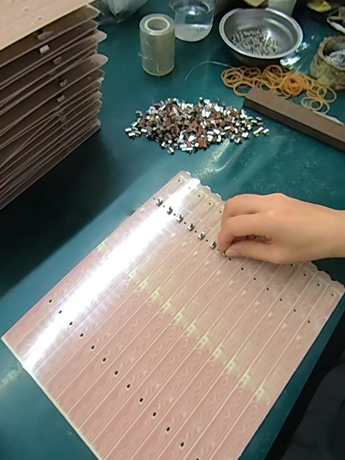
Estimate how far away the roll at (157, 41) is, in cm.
43.4
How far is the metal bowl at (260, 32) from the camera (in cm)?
46.2
